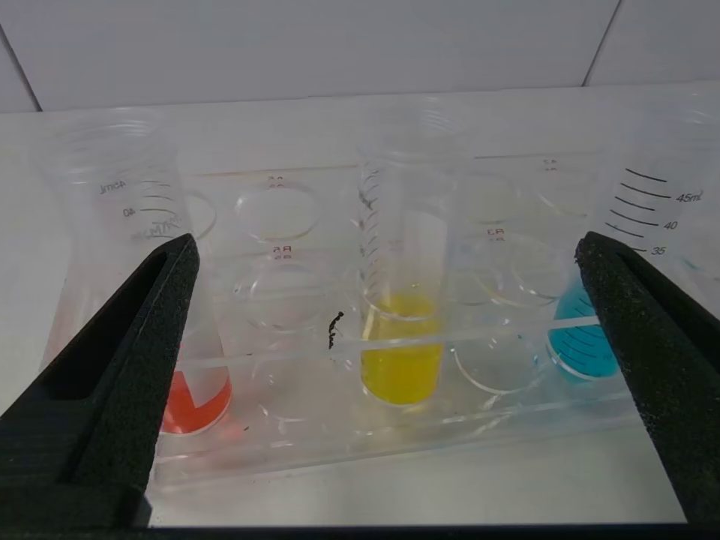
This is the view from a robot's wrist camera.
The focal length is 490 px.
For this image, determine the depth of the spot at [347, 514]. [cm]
18.1
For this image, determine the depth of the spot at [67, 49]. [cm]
29.7
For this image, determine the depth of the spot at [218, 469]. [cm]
18.7
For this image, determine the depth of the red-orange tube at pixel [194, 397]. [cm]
16.7
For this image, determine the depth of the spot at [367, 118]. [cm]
33.3
